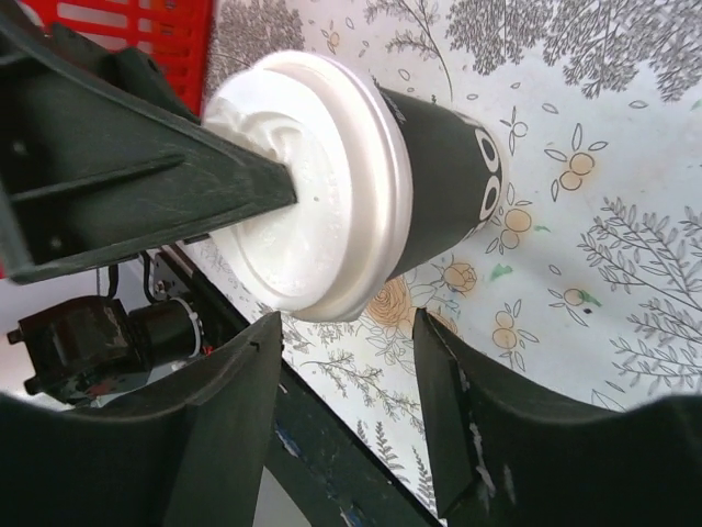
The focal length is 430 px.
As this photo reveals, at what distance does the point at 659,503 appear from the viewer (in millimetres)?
37

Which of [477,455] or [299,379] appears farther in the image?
[299,379]

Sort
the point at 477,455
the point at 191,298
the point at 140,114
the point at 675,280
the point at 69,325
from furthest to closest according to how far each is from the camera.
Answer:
the point at 191,298, the point at 69,325, the point at 675,280, the point at 140,114, the point at 477,455

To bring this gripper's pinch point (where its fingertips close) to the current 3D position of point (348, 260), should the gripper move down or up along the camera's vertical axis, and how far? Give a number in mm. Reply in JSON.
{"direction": "up", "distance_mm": 21}

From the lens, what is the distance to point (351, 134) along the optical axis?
11.7 centimetres

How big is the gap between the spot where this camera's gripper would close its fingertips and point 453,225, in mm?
59

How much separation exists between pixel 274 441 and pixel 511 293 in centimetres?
28.1

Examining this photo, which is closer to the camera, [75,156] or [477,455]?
[477,455]

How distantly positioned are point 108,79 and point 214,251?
8.98 inches

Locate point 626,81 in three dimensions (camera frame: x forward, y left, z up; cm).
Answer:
(16.5, -10.6, 7.2)

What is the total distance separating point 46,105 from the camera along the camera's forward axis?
13.1 cm

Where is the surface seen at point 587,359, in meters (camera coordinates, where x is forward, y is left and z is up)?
(0.194, -0.107, -0.041)

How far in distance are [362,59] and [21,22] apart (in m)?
0.168

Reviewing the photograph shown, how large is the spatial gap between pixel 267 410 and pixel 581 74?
0.578 ft

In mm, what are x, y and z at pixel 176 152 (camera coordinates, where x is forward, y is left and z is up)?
(134, 55, 36)

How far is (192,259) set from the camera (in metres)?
0.444

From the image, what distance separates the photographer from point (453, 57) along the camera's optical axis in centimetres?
21.0

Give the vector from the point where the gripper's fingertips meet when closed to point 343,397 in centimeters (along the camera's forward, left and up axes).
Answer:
(16.9, 0.4, -7.6)

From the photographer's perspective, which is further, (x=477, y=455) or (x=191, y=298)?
(x=191, y=298)

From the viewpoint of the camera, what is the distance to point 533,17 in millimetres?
182

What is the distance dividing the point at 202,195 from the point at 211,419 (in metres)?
0.081

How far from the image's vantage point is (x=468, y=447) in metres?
0.082

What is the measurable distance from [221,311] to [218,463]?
0.357 m

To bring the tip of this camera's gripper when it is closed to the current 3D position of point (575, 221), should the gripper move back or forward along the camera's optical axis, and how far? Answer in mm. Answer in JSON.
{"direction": "forward", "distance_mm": 38}

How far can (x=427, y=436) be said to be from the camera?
0.415 ft

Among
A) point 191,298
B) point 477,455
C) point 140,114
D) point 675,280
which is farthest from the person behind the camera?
point 191,298

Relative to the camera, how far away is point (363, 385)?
301 millimetres
